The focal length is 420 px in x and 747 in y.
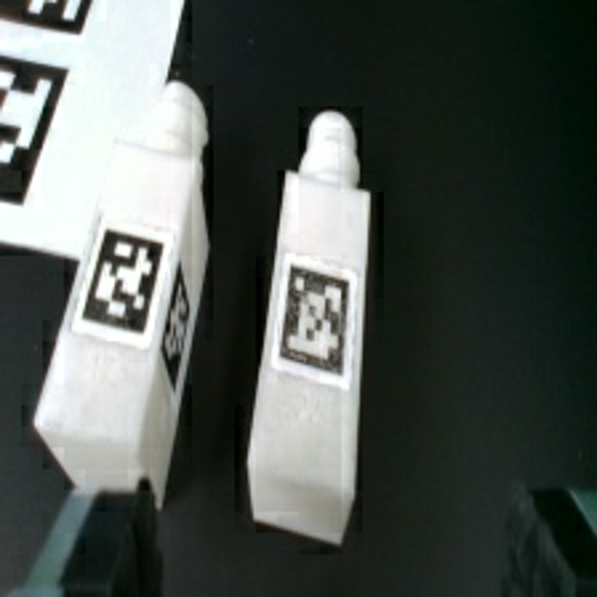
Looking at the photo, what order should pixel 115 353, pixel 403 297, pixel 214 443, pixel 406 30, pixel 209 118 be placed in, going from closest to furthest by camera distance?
pixel 115 353, pixel 214 443, pixel 403 297, pixel 209 118, pixel 406 30

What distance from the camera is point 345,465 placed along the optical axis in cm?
11.9

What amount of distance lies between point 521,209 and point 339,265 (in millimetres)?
101

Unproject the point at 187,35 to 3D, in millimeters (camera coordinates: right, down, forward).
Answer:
(-58, -73, 213)

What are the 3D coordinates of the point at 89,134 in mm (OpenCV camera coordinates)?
(-96, -40, 190)

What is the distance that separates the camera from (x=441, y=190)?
0.192 meters

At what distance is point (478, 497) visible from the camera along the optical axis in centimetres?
15.0

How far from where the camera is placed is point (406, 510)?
0.147 metres

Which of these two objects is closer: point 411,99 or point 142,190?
point 142,190

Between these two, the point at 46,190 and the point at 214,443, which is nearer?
the point at 214,443

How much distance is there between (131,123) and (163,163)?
0.180ft

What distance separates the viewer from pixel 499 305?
175mm

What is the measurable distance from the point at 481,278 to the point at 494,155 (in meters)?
0.042

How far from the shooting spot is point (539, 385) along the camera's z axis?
0.165 meters

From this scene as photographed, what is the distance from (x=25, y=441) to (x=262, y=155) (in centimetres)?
11.1

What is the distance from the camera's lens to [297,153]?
0.194 metres

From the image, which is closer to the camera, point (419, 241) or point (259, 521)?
point (259, 521)

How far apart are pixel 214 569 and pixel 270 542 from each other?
0.061ft

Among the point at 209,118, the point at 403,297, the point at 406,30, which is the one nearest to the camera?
the point at 403,297

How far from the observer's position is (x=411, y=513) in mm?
147

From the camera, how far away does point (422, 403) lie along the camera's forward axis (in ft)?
0.524

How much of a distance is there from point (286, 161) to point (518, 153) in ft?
0.363

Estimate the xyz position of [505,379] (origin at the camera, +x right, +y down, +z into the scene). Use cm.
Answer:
(7.9, 1.9, 16.5)
